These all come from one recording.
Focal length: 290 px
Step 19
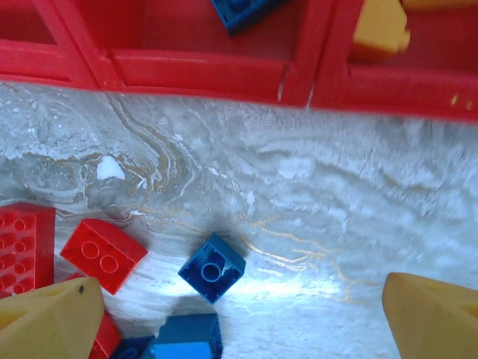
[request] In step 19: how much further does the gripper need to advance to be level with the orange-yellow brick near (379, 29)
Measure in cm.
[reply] 9.6
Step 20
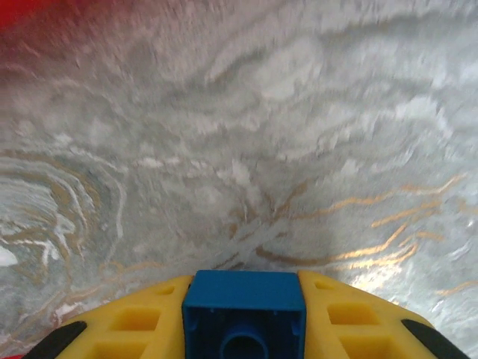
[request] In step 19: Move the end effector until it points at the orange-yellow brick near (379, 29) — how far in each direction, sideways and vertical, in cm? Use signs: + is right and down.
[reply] (7.0, -7.8)
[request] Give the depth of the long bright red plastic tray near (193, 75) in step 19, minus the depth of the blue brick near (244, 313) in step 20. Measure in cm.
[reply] 8.4
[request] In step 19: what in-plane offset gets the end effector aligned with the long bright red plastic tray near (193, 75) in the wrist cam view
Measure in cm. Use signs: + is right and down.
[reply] (-2.5, -5.6)
